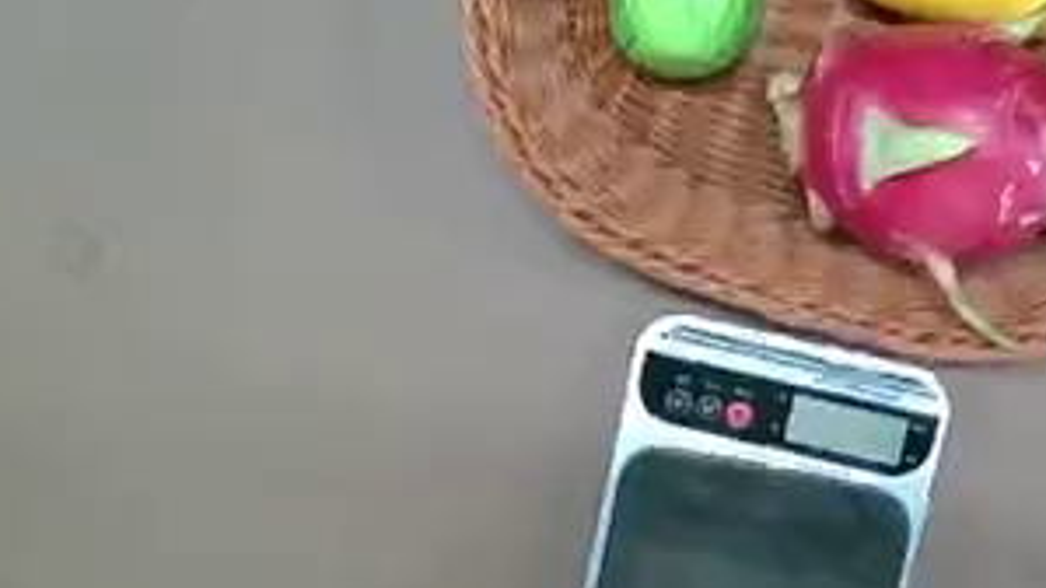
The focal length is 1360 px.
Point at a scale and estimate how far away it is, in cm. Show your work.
Position in the image: (760, 523)
Endpoints: (598, 515), (906, 580)
Span in the image = √((906 - 598)² + (580 - 515)²) = 315 px
Actual span ≈ 14.6 cm
Depth = focal length · actual span / span in the image = 1360 · 14.6 / 315 = 63.0 cm
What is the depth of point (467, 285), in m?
0.644
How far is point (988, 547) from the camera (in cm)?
65.2
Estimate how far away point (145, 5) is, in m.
0.634
